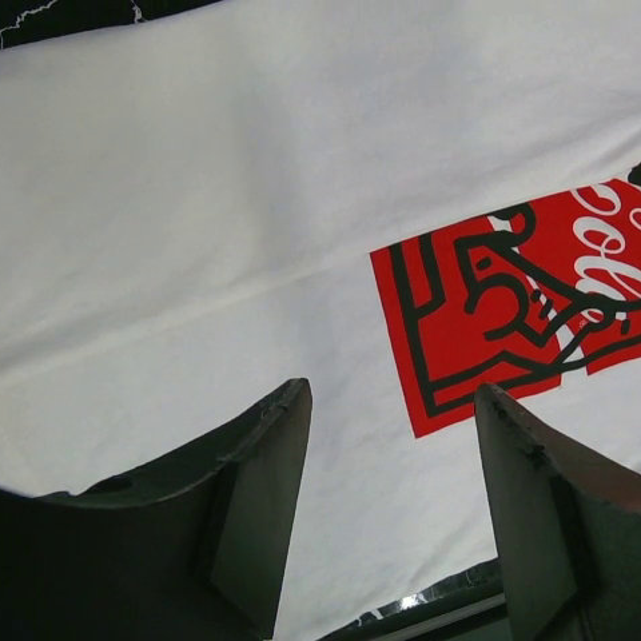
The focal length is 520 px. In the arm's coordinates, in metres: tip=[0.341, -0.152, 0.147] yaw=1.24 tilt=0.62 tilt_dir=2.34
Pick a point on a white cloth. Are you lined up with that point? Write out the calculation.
White cloth: at (190, 179)
Going straight down, the gripper lands at: (314, 284)
Error right in the picture ≈ -0.054 m
Error up in the picture ≈ 0.053 m
Picture right, in the arm's axes = (cos(yaw), sin(yaw)) = (cos(1.24), sin(1.24)) = (0.325, 0.946)
Picture up, in the arm's axes = (-sin(yaw), cos(yaw)) = (-0.946, 0.325)
Move = error right × picture right + error up × picture up = -0.054 × (0.325, 0.946) + 0.053 × (-0.946, 0.325) = (-0.068, -0.034) m
Target = tip + move = (0.341, -0.152) + (-0.068, -0.034) = (0.273, -0.186) m
Distance to move = √((-0.068)² + (-0.034)²) = 0.076 m
Lined up (within 0.02 m)? 0.076 ≥ 0.02, so no
